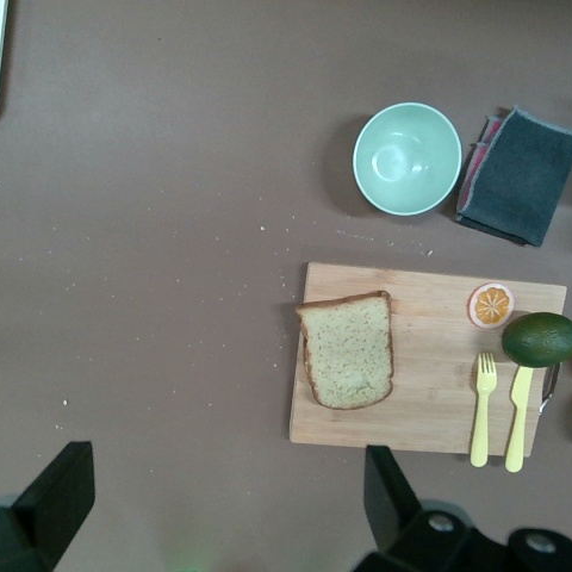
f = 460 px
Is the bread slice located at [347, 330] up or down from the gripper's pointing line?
down

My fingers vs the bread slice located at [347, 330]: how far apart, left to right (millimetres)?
115 mm to the right

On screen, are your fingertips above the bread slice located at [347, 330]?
no

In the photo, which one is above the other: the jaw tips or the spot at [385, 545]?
the jaw tips

